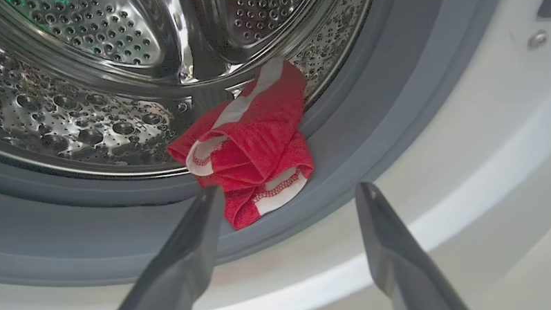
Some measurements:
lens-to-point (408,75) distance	12.4cm
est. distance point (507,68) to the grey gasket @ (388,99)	4.4cm
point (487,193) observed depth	17.2cm
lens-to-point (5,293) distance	16.5cm
